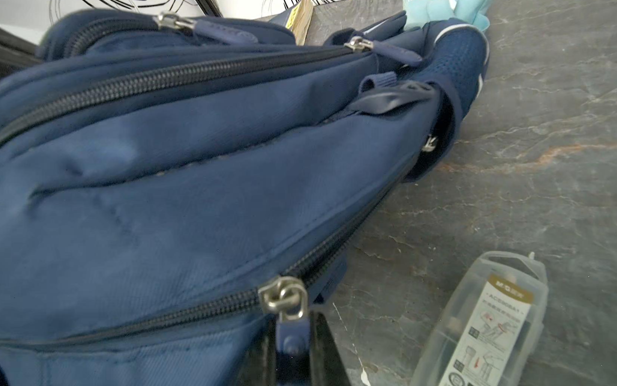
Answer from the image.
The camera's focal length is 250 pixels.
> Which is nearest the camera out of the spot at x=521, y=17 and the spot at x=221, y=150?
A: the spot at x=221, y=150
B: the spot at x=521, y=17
A
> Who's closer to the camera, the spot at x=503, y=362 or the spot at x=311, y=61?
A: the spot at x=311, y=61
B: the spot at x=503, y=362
A
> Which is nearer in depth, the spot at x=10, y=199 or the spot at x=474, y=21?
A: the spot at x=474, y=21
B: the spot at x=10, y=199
B
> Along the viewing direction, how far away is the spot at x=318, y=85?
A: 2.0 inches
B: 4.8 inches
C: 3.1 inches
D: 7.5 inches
B
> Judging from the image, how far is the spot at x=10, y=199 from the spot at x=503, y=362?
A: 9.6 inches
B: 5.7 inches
A
